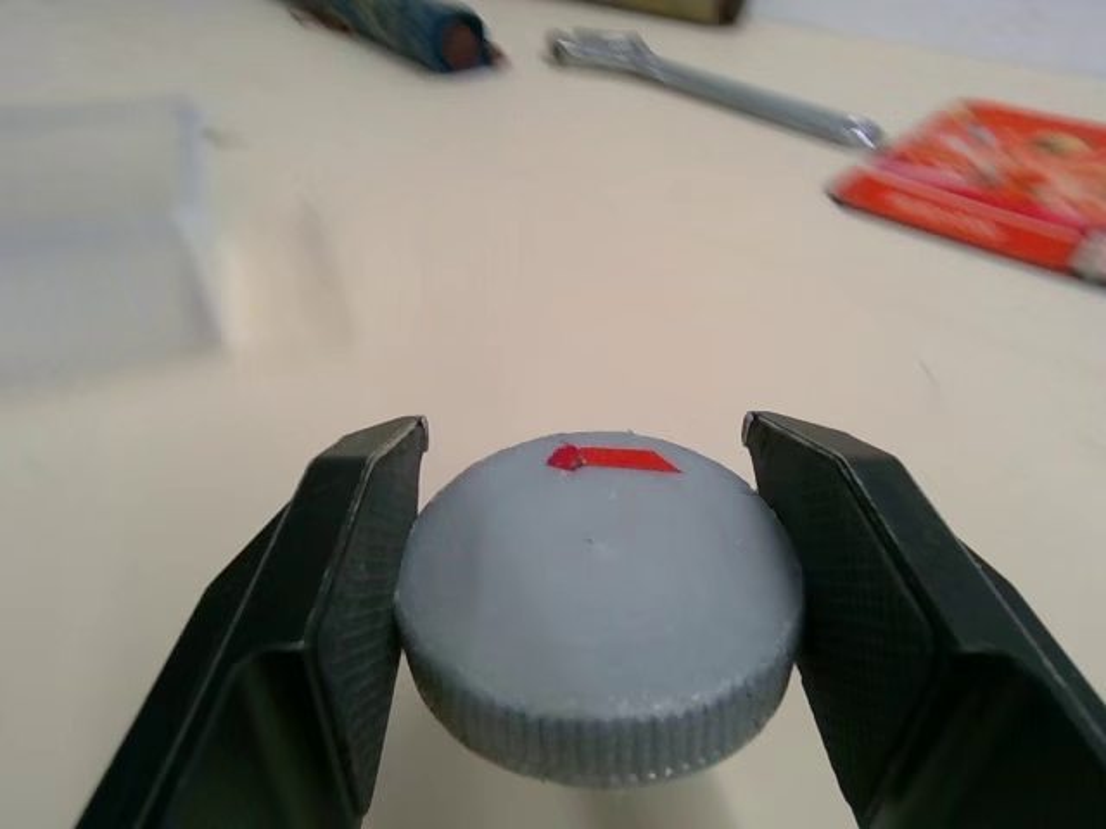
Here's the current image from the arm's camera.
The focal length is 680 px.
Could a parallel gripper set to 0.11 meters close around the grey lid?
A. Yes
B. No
A
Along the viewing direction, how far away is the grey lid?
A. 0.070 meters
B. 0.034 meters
A
